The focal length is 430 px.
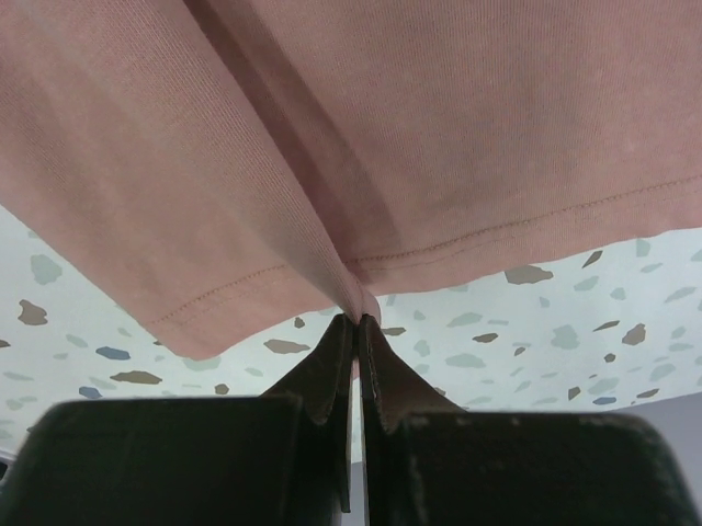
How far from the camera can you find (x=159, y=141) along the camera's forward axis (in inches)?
4.92

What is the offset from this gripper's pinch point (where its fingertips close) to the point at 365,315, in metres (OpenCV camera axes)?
(0.003, -0.003, -0.009)

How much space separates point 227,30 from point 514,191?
0.10 m

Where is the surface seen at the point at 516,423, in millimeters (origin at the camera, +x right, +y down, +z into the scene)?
(12, 12, 33)

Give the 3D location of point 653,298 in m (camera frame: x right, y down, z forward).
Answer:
(0.138, 0.014, 0.201)

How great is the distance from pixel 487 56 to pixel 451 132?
23 millimetres

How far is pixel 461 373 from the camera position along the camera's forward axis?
0.810ft

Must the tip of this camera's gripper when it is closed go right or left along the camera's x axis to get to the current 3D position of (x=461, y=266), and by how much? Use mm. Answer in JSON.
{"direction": "right", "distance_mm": 42}

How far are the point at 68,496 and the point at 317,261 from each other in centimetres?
11.0

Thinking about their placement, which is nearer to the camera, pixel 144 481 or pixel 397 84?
pixel 144 481

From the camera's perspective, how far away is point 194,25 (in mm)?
98

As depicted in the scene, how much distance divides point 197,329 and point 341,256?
7.6cm

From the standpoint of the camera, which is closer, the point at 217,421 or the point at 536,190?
the point at 217,421

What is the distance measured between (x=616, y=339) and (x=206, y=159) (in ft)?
0.72

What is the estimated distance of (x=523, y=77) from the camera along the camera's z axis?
0.393 ft

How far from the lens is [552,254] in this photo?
169mm

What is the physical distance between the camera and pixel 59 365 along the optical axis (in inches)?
8.84

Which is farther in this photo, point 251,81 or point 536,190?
point 536,190

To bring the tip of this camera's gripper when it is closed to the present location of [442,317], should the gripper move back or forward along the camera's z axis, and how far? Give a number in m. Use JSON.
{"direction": "forward", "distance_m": 0.056}

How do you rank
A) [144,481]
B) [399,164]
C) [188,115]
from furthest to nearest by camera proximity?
[399,164], [188,115], [144,481]

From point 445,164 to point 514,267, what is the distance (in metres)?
0.07

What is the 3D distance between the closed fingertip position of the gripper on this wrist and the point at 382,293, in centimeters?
3.5

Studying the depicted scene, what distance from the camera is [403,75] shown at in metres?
0.12

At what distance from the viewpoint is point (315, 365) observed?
3.77 inches

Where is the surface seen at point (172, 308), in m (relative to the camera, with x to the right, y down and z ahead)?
(-0.079, 0.016, 0.181)

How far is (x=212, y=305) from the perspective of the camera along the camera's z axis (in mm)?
181

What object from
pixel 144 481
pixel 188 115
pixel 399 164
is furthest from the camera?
pixel 399 164
